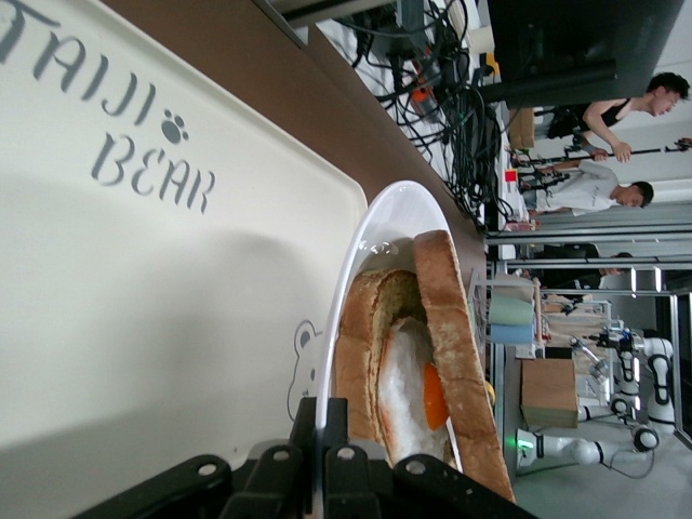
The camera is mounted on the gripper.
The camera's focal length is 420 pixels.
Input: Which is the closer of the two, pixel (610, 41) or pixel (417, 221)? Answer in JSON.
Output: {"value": "pixel (417, 221)"}
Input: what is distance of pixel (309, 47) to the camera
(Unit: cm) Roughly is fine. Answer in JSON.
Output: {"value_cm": 41}
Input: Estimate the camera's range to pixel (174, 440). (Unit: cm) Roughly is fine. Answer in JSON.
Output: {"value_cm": 25}
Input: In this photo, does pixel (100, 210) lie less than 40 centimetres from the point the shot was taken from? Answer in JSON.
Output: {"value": true}
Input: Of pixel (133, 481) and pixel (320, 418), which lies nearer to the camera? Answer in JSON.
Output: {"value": "pixel (320, 418)"}
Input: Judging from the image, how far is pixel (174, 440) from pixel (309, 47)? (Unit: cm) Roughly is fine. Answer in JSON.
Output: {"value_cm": 36}
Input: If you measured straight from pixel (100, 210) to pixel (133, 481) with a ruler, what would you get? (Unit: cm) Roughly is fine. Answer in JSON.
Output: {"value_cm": 15}
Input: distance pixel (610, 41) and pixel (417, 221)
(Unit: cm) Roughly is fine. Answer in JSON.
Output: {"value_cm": 82}
